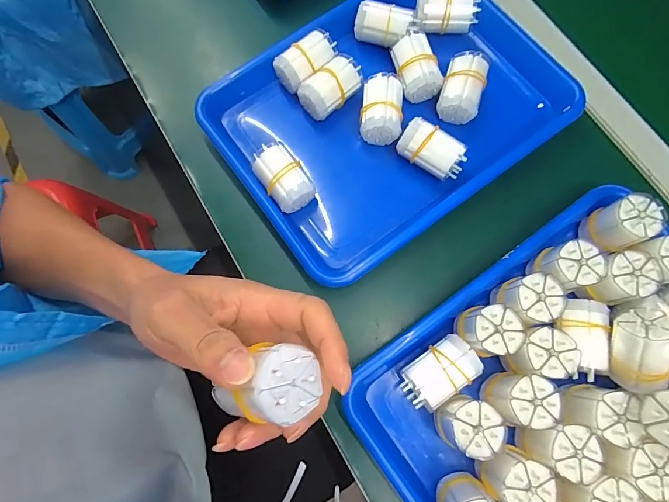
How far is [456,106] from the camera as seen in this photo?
38.1cm

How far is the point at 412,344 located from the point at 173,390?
0.261m

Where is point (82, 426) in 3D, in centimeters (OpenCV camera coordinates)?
(-18.8, 13.0, 28.2)

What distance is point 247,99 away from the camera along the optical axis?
0.417 meters

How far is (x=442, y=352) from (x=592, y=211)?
19.9 centimetres

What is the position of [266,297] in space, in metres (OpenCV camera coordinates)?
(-0.039, 0.027, 0.220)

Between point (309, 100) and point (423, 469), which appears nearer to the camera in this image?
point (423, 469)

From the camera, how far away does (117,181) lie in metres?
1.223

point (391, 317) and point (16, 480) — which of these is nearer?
point (16, 480)

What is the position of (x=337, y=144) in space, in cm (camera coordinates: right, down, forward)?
(0.3, -11.3, 41.4)

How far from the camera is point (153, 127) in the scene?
3.647 feet

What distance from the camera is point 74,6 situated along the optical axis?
2.336 ft

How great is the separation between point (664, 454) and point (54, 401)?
1.398 ft

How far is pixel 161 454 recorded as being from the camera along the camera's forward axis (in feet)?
1.254

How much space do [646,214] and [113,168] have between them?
129.2 centimetres

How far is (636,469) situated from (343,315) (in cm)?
24.1

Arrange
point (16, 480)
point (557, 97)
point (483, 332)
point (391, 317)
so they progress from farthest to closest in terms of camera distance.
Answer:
point (557, 97) → point (391, 317) → point (483, 332) → point (16, 480)

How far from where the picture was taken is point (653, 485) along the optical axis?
0.273 meters

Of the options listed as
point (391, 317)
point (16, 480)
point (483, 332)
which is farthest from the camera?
point (391, 317)

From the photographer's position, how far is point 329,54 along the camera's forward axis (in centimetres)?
40.3

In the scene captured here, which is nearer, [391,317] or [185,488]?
[391,317]

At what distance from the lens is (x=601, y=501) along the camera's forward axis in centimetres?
27.1

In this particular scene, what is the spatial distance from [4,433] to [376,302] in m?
0.283
